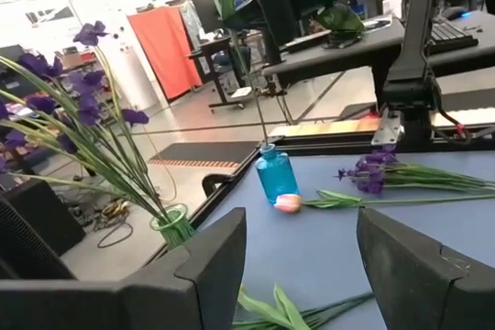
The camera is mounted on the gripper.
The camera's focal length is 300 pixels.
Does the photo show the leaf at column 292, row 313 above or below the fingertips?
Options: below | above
below
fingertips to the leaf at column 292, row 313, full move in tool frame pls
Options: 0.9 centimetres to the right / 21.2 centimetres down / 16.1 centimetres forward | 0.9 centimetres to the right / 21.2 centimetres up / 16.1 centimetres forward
0.9 centimetres to the right / 21.2 centimetres down / 16.1 centimetres forward
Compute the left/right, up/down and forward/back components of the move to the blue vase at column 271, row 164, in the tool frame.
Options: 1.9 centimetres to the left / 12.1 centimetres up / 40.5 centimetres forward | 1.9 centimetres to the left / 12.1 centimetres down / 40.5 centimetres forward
1.9 centimetres to the left / 12.1 centimetres down / 40.5 centimetres forward
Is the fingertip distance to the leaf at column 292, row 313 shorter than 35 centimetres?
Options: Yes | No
Yes
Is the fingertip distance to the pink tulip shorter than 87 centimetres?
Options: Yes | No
Yes
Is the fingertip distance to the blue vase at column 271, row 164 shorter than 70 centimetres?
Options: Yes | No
Yes
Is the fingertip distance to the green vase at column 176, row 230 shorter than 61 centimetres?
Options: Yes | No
Yes
